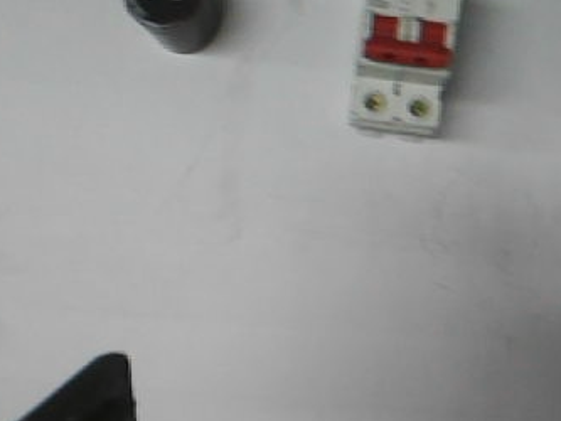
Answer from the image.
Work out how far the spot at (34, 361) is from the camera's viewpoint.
0.370 m
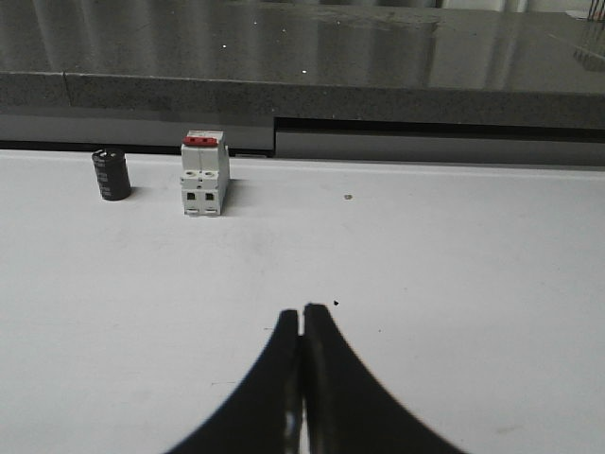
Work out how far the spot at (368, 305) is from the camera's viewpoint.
0.364 m
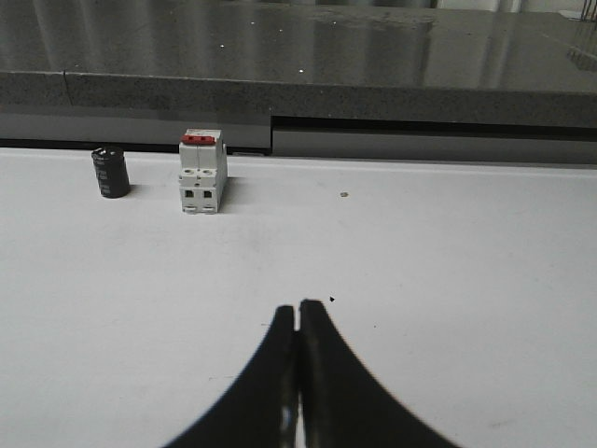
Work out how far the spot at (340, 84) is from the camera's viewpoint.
0.519 m
